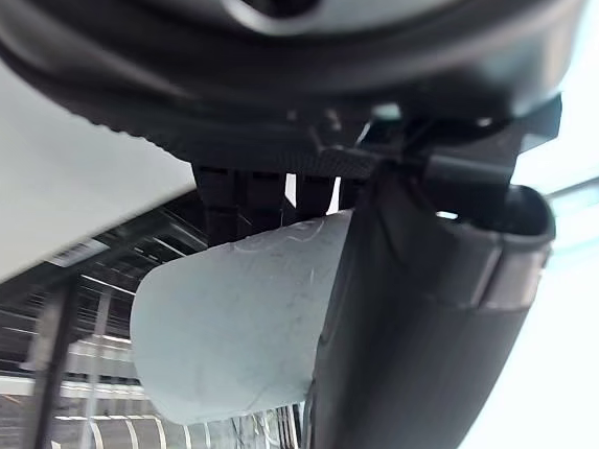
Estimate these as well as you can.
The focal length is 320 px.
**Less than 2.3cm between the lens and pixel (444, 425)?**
no

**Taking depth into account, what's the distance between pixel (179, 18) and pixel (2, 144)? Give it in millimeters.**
I get 209mm.

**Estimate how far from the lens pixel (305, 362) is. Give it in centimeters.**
8.7cm from the camera.

